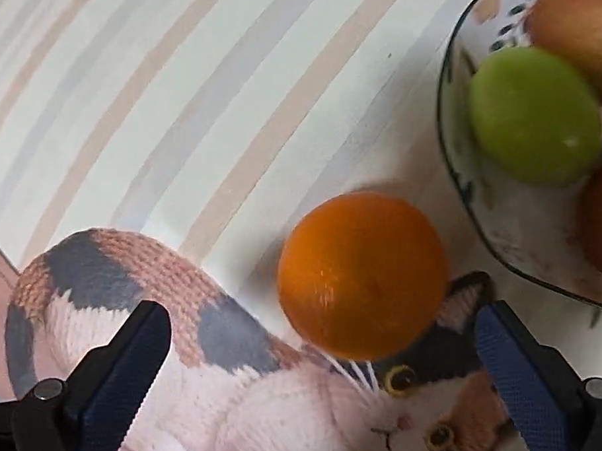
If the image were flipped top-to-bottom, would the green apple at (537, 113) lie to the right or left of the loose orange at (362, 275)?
Right
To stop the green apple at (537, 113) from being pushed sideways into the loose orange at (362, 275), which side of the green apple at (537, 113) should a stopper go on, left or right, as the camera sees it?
Left
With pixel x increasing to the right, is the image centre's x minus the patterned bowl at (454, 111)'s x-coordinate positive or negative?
Negative
